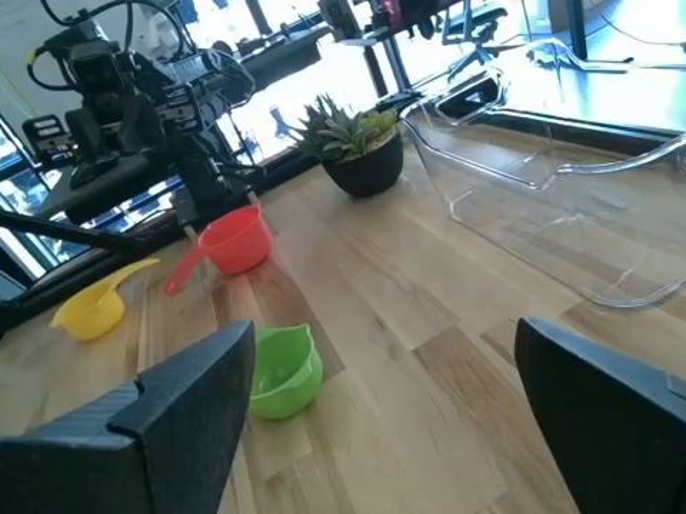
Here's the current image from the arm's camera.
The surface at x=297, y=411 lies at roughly 0.323 metres from the camera.
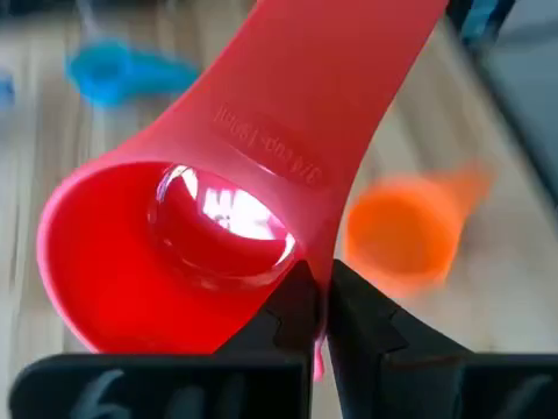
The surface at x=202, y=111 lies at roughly 0.094 metres from the camera.
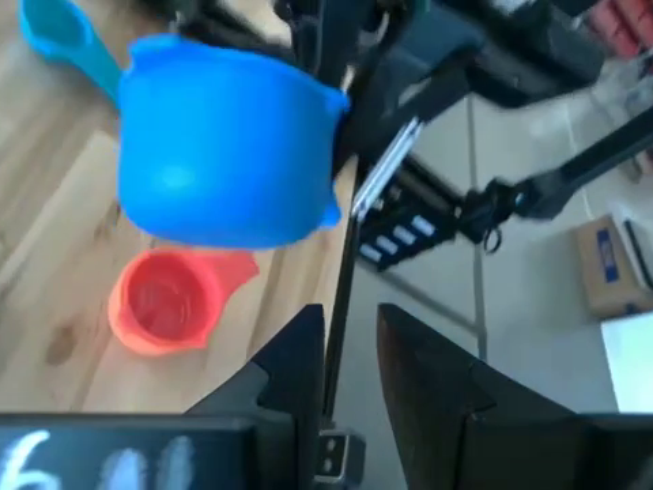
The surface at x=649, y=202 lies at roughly 4.231 metres from the camera.
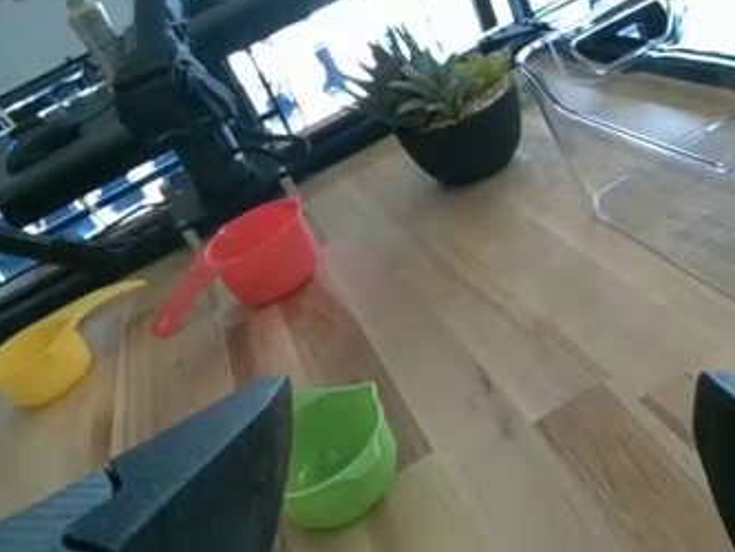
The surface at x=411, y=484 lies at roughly 0.326 metres from the camera.
